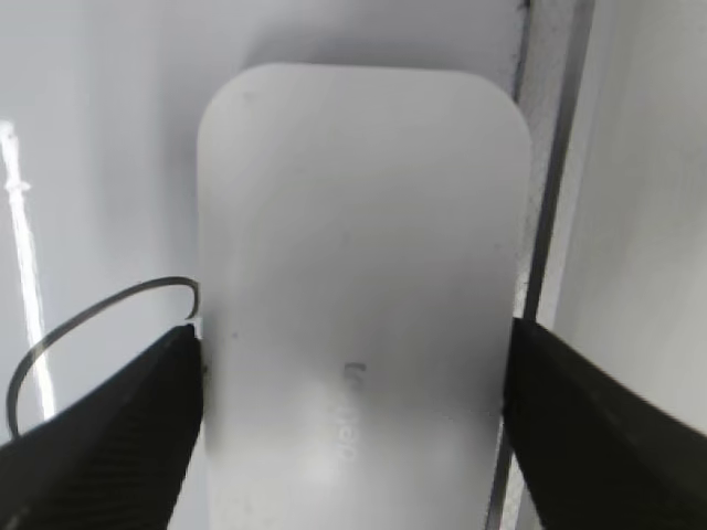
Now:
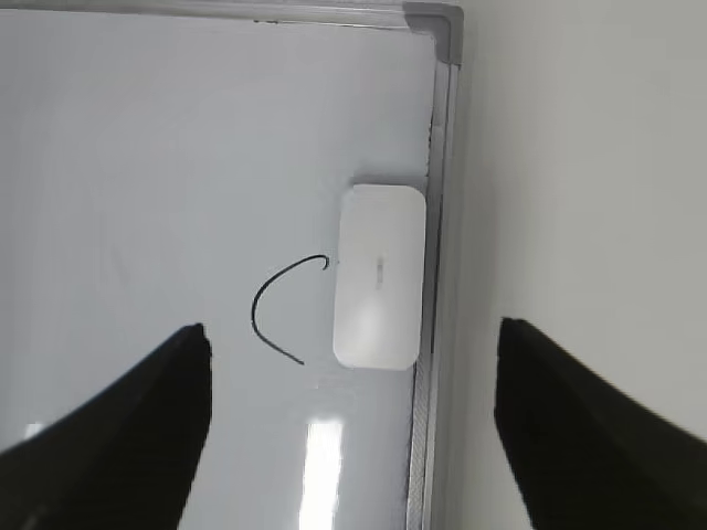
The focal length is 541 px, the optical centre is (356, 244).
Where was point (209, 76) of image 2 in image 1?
out of view
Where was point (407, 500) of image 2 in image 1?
out of view
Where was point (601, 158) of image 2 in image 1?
out of view
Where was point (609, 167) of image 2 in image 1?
out of view
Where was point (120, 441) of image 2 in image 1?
on the gripper
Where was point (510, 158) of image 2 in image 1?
out of view
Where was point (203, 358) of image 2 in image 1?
on the gripper
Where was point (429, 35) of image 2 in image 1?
out of view
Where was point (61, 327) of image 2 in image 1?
out of view
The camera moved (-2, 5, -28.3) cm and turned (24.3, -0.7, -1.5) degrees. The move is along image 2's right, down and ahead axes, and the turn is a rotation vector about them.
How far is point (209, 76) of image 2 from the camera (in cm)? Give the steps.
Same point in image 1: out of view, so can't triangulate
Depth: about 43.1 cm
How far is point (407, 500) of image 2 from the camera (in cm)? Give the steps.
Same point in image 1: out of view, so can't triangulate
Depth: about 38.6 cm
